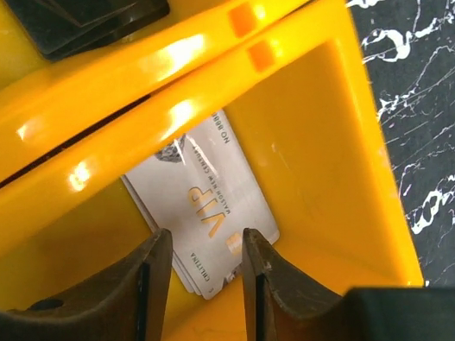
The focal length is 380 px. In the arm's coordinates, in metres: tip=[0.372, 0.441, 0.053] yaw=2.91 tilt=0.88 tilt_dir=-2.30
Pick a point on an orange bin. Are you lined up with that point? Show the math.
Orange bin: pixel (327, 127)
Spot straight below the gripper: (177, 224)
Offset right in the image ≈ 0.027 m
Offset up in the image ≈ 0.042 m
Image right, in the arm's axes = (cos(yaw), sin(yaw)) = (cos(2.91), sin(2.91)) = (-0.973, 0.230)
Image up, in the arm's axes = (-sin(yaw), cos(yaw)) = (-0.230, -0.973)
Move = offset right × image right + offset up × image up = 0.027 × (-0.973, 0.230) + 0.042 × (-0.230, -0.973) = (-0.036, -0.035) m
New position = tip + move = (0.372, 0.441) + (-0.036, -0.035) = (0.336, 0.406) m
Distance to move = √((-0.036)² + (-0.035)²) = 0.050 m
Lined up (within 0.02 m)? 0.050 ≥ 0.02, so no
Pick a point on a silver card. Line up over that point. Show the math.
Silver card: pixel (207, 211)
Spot straight below the gripper: (177, 224)
Offset right in the image ≈ 0.015 m
Offset up in the image ≈ 0.005 m
Image right, in the arm's axes = (cos(yaw), sin(yaw)) = (cos(2.91), sin(2.91)) = (-0.973, 0.230)
Image up, in the arm's axes = (-sin(yaw), cos(yaw)) = (-0.230, -0.973)
Move = offset right × image right + offset up × image up = 0.015 × (-0.973, 0.230) + 0.005 × (-0.230, -0.973) = (-0.016, -0.001) m
New position = tip + move = (0.372, 0.441) + (-0.016, -0.001) = (0.356, 0.440) m
Distance to move = √((-0.016)² + (-0.001)²) = 0.016 m
Lined up to begin with (within 0.02 m)? 0.016 < 0.02, so yes
